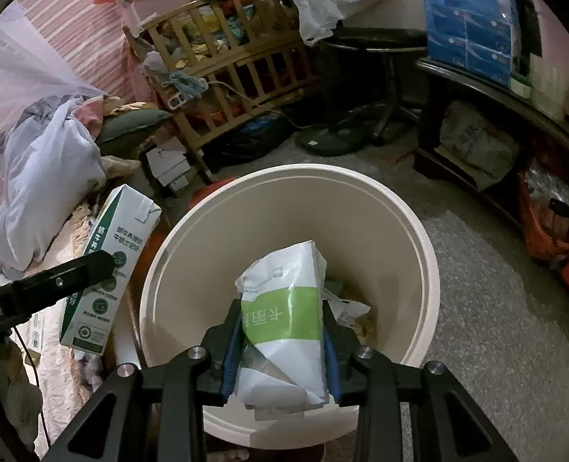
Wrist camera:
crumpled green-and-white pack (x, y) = (285, 321)
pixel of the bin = (426, 258)
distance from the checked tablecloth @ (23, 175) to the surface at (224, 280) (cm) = can't see any checked tablecloth
